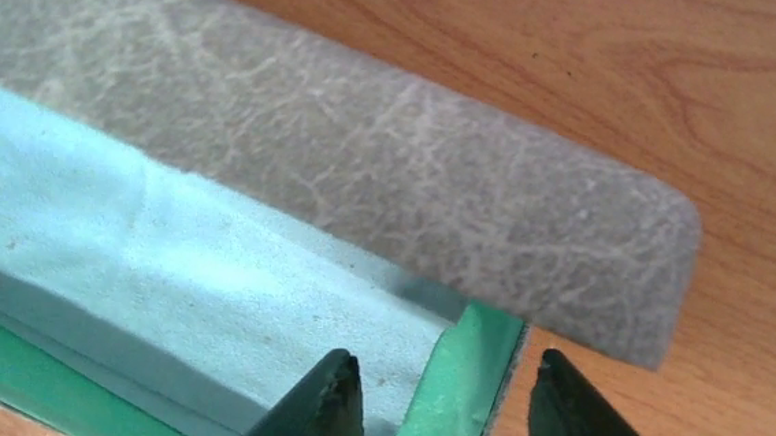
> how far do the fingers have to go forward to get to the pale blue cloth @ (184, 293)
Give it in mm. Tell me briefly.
Approx. 29 mm.
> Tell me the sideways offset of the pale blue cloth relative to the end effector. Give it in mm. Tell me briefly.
About 62 mm left, I think.
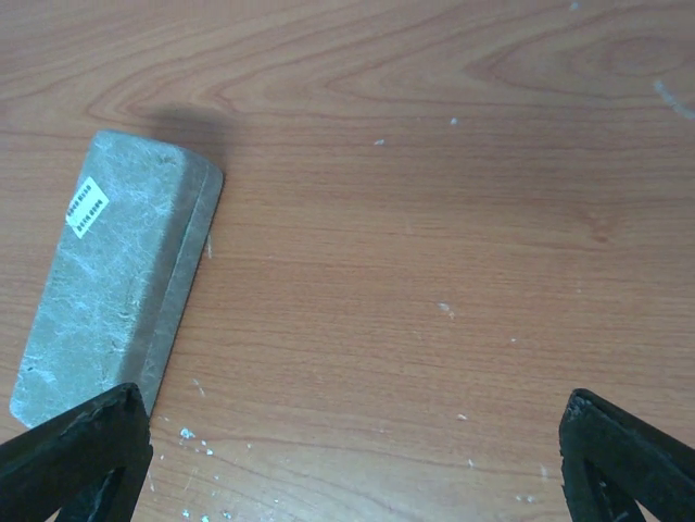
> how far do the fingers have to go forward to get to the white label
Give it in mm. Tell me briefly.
Approx. 133 mm.
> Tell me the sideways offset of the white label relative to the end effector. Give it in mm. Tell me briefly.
About 134 mm left, I think.
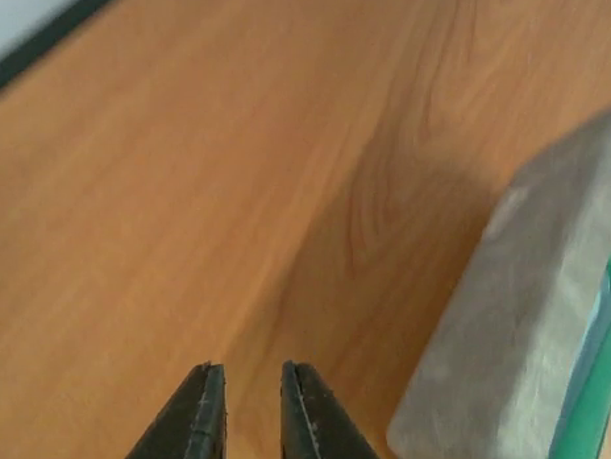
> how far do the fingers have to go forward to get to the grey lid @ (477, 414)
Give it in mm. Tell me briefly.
Approx. 42 mm.
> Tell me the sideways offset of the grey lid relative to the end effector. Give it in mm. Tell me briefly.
About 67 mm right, I think.
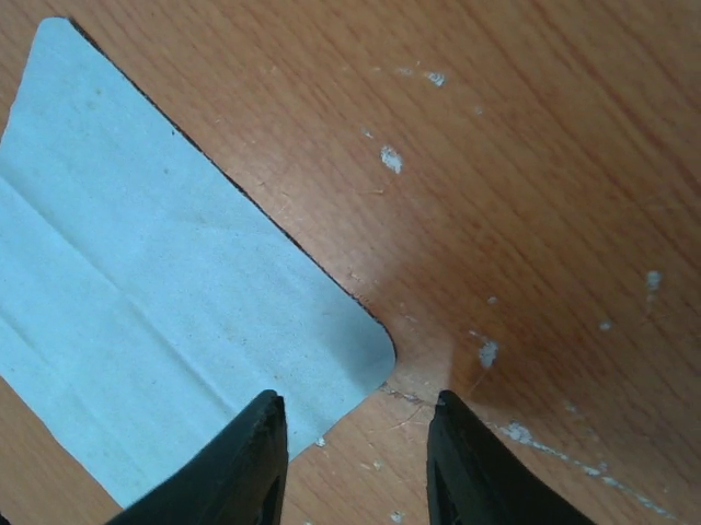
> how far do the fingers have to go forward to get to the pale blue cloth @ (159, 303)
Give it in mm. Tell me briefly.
Approx. 37 mm.
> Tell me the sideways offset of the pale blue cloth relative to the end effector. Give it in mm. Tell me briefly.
About 59 mm left, I think.
